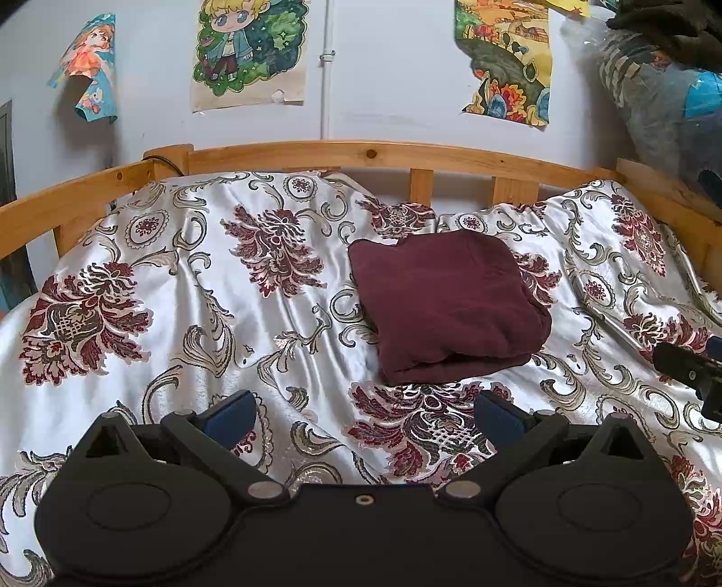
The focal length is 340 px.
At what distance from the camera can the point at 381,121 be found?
0.647 meters

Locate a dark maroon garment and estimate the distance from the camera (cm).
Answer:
(447, 307), 39.1 cm

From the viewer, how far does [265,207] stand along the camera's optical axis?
493 millimetres

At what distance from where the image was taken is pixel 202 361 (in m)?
0.264

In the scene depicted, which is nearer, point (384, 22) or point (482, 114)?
point (384, 22)

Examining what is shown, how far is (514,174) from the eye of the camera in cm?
65.2

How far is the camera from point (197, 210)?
403 mm

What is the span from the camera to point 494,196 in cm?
67.5

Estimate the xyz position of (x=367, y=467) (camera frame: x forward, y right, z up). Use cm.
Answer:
(23.4, 0.2, -11.4)

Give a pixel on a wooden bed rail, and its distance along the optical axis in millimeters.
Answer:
[361, 156], 622 millimeters

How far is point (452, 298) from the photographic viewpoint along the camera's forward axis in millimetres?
405

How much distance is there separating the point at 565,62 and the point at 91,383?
41.71 inches

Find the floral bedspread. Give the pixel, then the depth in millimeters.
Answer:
(203,316), 304 millimeters

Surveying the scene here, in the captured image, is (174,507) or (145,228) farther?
(145,228)

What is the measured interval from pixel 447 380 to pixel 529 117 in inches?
27.51

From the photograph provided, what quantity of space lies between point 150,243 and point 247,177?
0.225 m

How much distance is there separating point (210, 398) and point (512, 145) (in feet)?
2.622

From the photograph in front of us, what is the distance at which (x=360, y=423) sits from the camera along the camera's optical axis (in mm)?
273

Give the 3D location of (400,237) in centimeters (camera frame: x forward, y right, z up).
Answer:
(58.8, 6.3, 13.5)

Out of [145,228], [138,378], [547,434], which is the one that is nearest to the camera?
[547,434]
